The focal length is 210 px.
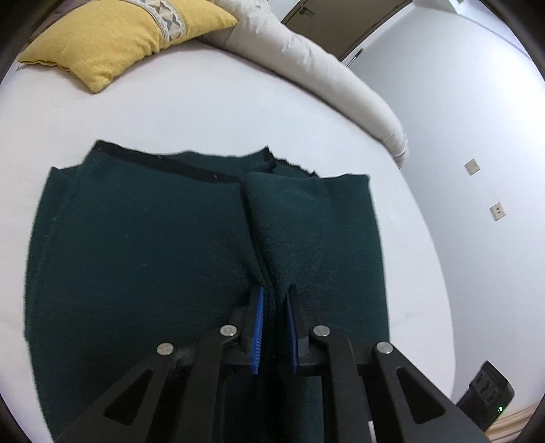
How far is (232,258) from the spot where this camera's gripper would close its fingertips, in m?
0.041

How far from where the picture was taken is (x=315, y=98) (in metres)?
0.523

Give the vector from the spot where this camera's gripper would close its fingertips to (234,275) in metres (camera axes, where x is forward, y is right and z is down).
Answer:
(0.016, -0.028, -0.004)

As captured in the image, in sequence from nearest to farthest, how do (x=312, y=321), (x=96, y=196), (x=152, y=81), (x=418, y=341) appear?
(x=312, y=321) < (x=96, y=196) < (x=152, y=81) < (x=418, y=341)

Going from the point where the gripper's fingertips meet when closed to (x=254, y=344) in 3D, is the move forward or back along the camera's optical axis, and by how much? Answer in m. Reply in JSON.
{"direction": "back", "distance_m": 0.057}

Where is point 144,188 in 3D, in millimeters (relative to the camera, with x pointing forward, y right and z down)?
(146, -106, -37)

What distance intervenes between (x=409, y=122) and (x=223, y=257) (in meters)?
1.824

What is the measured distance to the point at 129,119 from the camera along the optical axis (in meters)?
0.174

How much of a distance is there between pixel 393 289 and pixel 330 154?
280mm

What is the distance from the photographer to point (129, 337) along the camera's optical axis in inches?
3.76

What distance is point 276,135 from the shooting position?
1.018 feet

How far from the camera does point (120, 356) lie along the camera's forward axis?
0.284 ft

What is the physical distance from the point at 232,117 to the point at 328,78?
40.3 cm

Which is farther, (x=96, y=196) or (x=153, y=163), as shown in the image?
(x=153, y=163)

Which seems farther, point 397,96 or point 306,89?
point 397,96

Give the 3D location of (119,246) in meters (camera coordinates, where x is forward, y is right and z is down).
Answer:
(0.118, -0.109, 0.010)

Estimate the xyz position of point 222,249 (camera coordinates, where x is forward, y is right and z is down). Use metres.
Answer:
(0.154, -0.039, 0.012)

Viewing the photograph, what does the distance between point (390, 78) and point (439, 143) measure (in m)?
0.953

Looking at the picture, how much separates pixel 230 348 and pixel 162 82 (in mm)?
363

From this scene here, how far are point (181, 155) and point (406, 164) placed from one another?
1.622 m

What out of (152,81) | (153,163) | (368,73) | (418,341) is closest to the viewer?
(153,163)

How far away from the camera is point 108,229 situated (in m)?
0.117

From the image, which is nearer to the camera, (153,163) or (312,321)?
(312,321)

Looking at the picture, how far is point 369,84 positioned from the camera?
1.606 metres

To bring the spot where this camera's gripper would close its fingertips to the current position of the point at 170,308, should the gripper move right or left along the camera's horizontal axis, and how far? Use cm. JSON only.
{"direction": "left", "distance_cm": 6.7}

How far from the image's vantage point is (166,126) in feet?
0.658

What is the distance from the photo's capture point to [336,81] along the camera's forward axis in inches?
18.70
